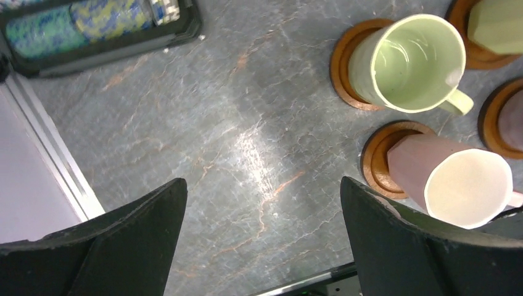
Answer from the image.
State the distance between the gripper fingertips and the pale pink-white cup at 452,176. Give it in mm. 240
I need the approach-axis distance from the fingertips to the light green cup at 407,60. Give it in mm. 203
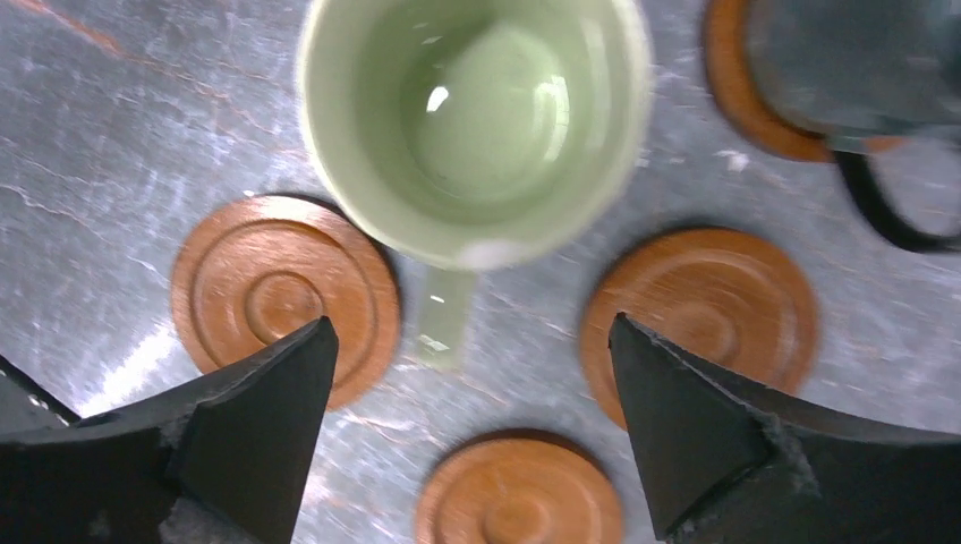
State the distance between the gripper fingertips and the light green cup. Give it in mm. 82
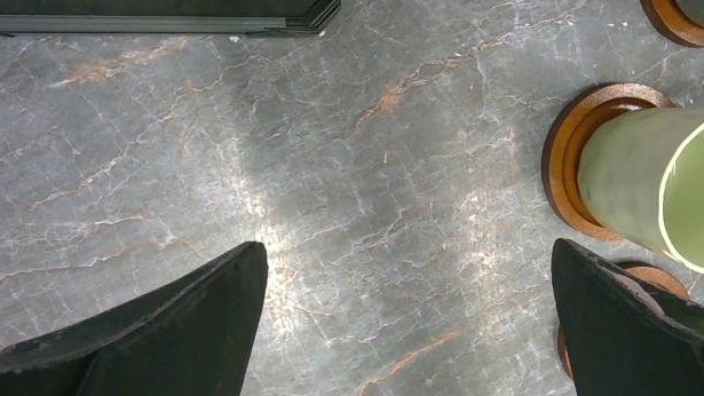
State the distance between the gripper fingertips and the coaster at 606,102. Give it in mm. 233
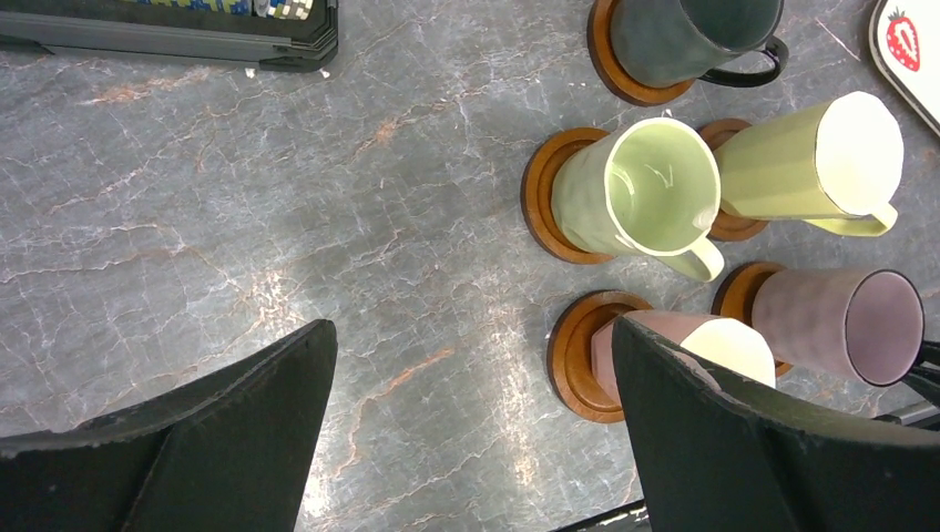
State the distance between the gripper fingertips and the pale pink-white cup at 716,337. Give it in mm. 202
